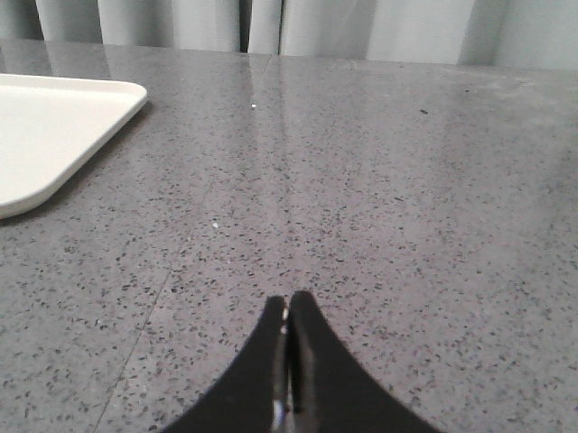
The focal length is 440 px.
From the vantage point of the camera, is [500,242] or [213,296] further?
[500,242]

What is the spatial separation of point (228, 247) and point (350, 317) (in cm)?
7.6

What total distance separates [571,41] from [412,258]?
1.629 ft

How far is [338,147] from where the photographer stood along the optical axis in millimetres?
350

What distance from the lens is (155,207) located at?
267mm

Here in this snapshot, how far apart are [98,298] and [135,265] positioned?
0.025m

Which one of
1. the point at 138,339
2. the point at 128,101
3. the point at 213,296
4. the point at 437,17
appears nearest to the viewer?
the point at 138,339

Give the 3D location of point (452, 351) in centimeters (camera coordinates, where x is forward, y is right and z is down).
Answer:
(18.4, 6.8, 6.0)

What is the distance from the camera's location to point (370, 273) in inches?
8.79

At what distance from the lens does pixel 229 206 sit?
27.1 centimetres

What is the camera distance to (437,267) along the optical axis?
0.753 ft

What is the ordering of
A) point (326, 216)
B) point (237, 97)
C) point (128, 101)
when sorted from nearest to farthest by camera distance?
1. point (326, 216)
2. point (128, 101)
3. point (237, 97)

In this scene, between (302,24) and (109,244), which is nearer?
(109,244)

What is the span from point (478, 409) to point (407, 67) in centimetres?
47.5

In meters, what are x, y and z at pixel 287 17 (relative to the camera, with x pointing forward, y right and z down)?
(0.569, 0.002, -0.240)

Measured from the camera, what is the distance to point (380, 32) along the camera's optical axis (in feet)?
1.980

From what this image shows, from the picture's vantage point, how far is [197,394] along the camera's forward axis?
163mm

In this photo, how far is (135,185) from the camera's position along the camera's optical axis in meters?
0.287

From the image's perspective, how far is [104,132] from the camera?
0.324m

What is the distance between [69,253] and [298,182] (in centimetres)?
14.4

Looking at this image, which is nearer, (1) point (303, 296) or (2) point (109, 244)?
(1) point (303, 296)

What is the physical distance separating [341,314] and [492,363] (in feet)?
0.206

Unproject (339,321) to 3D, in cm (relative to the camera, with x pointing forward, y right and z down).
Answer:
(19.5, 2.3, 5.1)
